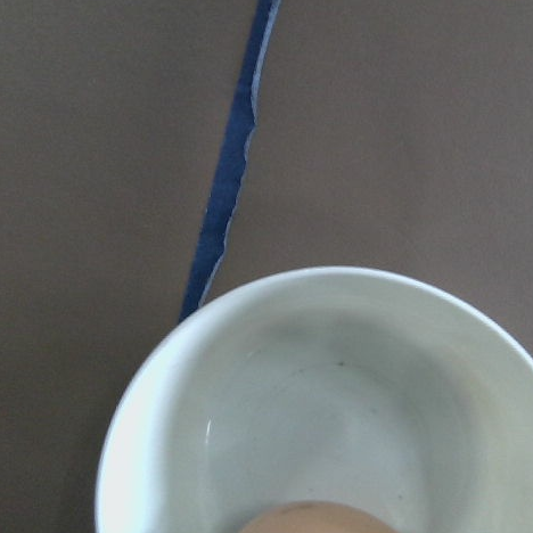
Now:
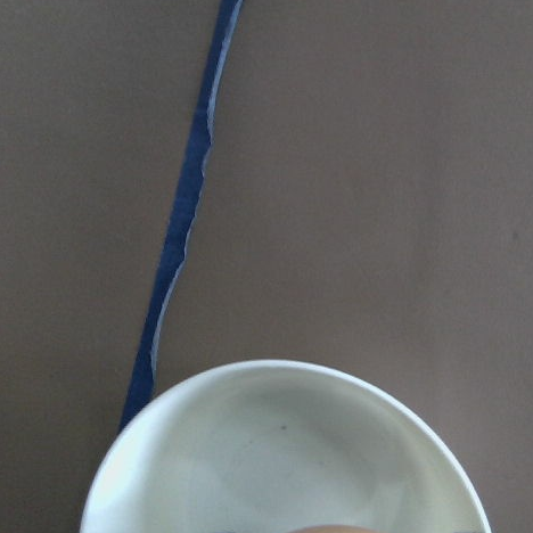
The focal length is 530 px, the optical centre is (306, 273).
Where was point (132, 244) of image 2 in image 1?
[164, 235]
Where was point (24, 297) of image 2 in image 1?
[37, 297]
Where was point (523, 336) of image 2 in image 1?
out of view
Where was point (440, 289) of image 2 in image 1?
[511, 284]
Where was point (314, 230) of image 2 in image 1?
[372, 220]
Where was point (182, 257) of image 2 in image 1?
[222, 250]
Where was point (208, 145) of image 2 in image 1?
[252, 125]
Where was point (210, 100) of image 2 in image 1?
[253, 76]
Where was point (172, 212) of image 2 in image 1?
[210, 200]
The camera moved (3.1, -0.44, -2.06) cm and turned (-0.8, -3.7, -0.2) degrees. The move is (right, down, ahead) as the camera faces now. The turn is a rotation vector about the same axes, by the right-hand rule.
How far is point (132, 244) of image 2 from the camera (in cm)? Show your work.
Match in image 1: (164, 235)
Lens distortion: small
With the camera's turn undone = (164, 235) rotated by (0.8, 3.7, 0.2) degrees = (200, 228)
Shift in x = 200 - 132 = 68 px
Pixels from centre = 200 - 306 = -106 px
Depth = (focal length * move right - pixels from centre * move ahead) / shift = (530 * 3.1 - (-106) * (-2.06)) / 68 = (1643 - 218.36) / 68 = 1424.64 / 68 = 21.0 cm
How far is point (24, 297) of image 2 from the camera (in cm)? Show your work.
Match in image 1: (37, 297)
Lens distortion: small
With the camera's turn undone = (37, 297) rotated by (0.8, 3.7, 0.2) degrees = (79, 288)
Shift in x = 79 - 24 = 55 px
Pixels from centre = 79 - 306 = -227 px
Depth = (focal length * move right - pixels from centre * move ahead) / shift = (530 * 3.1 - (-227) * (-2.06)) / 55 = (1643 - 467.62) / 55 = 1175.38 / 55 = 21.4 cm
